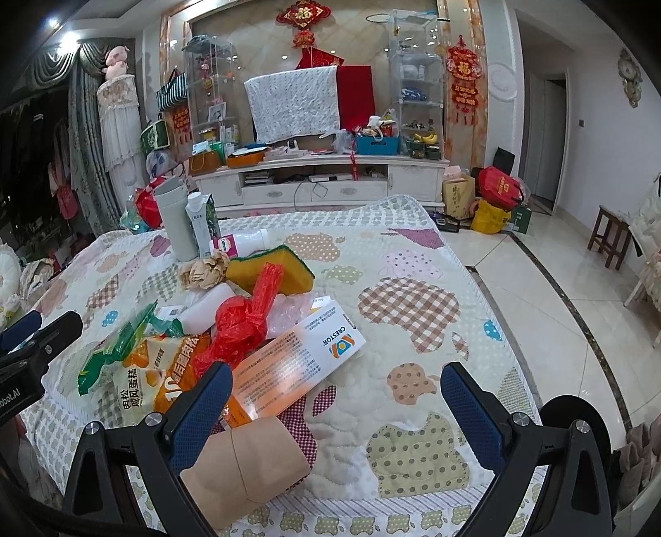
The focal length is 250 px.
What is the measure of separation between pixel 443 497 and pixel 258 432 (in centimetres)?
15.2

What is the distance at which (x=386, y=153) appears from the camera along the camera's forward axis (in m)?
1.515

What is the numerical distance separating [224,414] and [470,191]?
197.5 cm

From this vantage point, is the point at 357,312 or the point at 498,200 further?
the point at 498,200

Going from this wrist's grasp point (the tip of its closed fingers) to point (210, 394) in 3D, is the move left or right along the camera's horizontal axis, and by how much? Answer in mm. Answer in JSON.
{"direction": "left", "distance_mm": 49}

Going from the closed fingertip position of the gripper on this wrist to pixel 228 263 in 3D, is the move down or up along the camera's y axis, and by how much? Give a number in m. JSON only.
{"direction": "up", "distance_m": 0.075}

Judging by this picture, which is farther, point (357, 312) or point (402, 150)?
point (402, 150)

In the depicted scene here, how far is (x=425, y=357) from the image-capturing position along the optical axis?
25.3 centimetres

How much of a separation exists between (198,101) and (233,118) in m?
0.382

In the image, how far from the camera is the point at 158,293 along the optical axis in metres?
0.374

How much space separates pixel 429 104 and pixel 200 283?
1.917m

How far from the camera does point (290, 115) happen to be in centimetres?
166.6

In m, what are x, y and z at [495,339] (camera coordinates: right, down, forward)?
(0.196, 0.055, 0.260)

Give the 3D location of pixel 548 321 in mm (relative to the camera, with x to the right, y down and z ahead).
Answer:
(1050, 133, 906)

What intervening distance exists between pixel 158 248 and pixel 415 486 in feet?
2.202

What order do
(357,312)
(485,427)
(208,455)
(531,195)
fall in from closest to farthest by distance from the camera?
(485,427)
(208,455)
(357,312)
(531,195)

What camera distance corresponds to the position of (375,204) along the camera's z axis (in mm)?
648

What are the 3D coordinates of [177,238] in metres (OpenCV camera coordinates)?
(-0.308, -0.111, 0.431)

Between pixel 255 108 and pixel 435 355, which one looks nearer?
pixel 435 355

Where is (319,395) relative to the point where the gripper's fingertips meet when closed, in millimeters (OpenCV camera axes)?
(-13, 60, 98)

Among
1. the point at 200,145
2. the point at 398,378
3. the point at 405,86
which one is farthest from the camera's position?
the point at 200,145

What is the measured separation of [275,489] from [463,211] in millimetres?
1996

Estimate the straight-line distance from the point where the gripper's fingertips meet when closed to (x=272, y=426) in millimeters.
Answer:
72

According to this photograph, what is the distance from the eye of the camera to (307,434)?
0.196m

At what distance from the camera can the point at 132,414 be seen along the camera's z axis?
6.35 inches

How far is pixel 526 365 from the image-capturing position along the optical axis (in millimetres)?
747

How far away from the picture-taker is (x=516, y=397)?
0.197 m
